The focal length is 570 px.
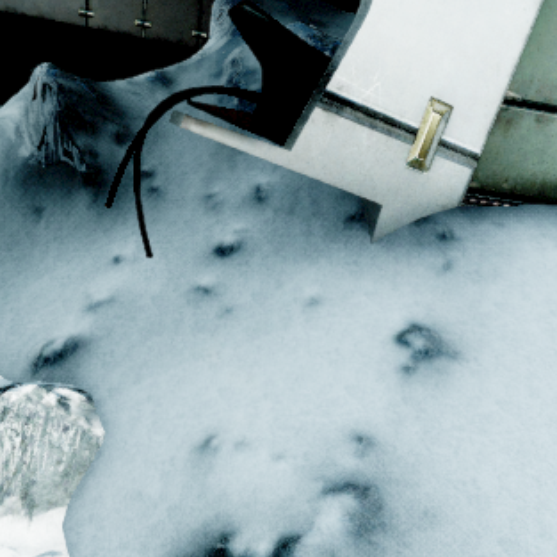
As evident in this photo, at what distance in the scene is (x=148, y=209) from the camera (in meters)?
2.98

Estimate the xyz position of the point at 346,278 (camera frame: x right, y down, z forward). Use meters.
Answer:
(0.27, 0.01, 2.26)

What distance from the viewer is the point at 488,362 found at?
1830 mm

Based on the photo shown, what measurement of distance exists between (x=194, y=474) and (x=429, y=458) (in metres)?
0.71

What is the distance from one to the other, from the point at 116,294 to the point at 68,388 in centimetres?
53

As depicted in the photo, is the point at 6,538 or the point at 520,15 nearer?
the point at 6,538

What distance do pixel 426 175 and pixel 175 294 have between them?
3.80 ft

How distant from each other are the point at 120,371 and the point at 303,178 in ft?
3.92

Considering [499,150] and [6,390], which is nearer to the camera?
[6,390]

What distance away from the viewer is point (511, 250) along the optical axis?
7.41 ft

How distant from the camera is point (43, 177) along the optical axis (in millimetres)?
3325

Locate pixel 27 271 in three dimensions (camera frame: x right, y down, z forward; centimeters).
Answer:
(-124, -2, 293)

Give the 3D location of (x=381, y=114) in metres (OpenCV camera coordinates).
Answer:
(0.40, -0.61, 2.21)

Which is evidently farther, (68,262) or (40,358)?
(68,262)

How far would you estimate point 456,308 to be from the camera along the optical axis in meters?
2.05

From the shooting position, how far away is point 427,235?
92.1 inches

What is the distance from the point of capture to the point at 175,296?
2.46 meters

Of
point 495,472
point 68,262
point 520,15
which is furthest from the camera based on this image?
point 68,262

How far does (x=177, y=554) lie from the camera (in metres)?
1.52

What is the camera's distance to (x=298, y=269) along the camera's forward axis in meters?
2.36

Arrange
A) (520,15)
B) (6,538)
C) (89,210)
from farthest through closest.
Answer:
(89,210) > (520,15) > (6,538)

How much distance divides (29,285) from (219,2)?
93.4 inches

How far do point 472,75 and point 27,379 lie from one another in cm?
214
